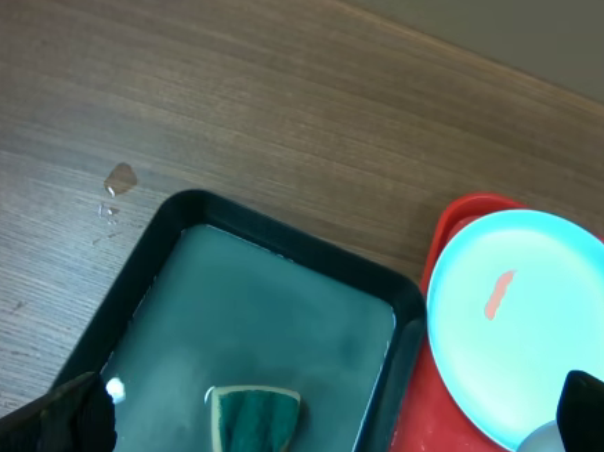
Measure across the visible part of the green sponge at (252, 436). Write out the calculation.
True size ≈ 4.6 cm
Endpoints: (213, 436), (290, 436)
Size in the image = 290 − 213 = 77 px
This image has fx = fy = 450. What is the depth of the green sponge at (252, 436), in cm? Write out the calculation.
Depth = focal length × true size / size in the image = 450 × 4.6 / 77 = 26.9 cm
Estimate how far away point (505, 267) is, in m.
0.356
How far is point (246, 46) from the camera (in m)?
0.395
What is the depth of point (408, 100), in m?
0.406
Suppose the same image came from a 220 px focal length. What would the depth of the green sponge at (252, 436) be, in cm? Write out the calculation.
Depth = focal length × true size / size in the image = 220 × 4.6 / 77 = 13.1 cm
